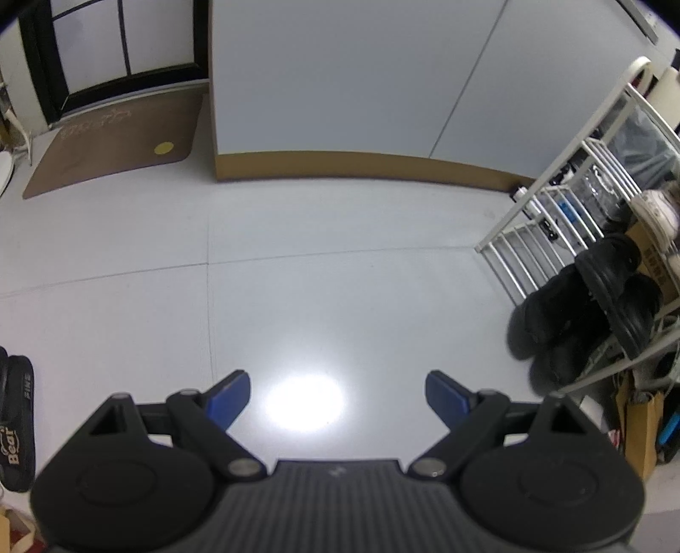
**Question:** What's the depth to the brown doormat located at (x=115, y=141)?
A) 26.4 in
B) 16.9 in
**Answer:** A

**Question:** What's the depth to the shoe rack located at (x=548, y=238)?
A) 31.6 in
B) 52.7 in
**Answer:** A

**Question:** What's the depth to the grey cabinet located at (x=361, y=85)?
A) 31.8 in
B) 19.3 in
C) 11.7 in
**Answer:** B

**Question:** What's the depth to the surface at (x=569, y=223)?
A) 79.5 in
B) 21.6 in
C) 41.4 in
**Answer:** B

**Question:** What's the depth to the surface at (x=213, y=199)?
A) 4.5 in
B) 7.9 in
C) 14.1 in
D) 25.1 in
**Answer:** D

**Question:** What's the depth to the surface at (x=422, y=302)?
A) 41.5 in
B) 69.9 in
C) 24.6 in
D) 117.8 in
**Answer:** C

